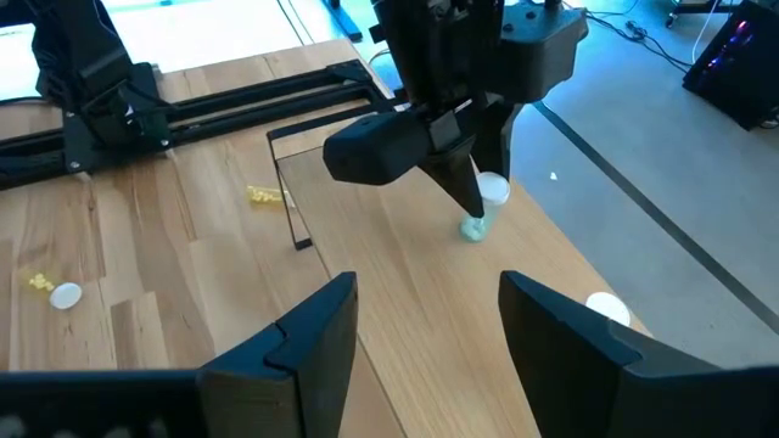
Input: What does the white cap near (493, 184) measure across?
Output: 0.022 meters
Input: please estimate depth for the white cap near (493, 184)
Output: 0.290 meters
